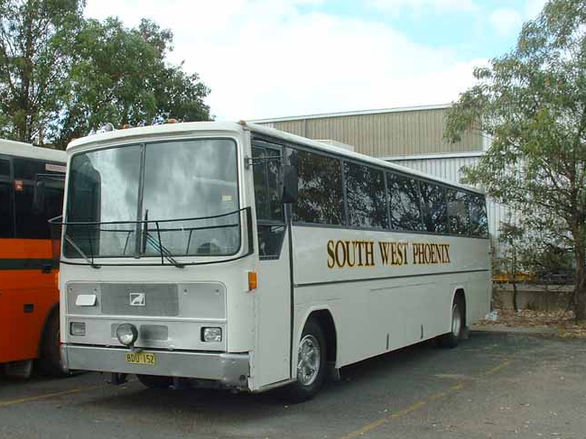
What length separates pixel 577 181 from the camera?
1536 centimetres

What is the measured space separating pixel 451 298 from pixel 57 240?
7.47 m

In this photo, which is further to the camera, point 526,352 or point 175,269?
point 526,352

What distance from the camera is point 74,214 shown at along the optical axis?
26.8ft

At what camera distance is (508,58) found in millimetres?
15925

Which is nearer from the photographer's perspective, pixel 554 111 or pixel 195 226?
pixel 195 226

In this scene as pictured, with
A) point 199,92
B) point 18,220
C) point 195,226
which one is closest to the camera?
point 195,226

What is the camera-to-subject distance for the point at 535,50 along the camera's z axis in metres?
15.8

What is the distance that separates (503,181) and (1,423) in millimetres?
12056

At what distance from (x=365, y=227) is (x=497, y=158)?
271 inches

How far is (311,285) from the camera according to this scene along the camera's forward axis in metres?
8.36

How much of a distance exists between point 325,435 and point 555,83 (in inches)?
422

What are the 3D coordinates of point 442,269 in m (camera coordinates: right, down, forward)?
(2.62, 0.88, 12.79)

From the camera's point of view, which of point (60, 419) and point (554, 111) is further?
point (554, 111)

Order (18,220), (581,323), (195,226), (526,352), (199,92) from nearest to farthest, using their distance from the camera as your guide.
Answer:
(195,226) < (18,220) < (526,352) < (581,323) < (199,92)

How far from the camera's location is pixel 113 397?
8.88m

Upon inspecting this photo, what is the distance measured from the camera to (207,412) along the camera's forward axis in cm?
804

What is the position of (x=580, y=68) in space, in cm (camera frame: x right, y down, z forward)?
(590, -312, 1505)

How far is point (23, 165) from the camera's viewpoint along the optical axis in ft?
31.7

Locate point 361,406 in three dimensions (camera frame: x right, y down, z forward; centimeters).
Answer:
(78, 214, 834)

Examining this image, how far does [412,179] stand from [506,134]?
416 centimetres

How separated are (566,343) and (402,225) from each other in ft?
16.7

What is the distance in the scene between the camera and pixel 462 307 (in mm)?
14103
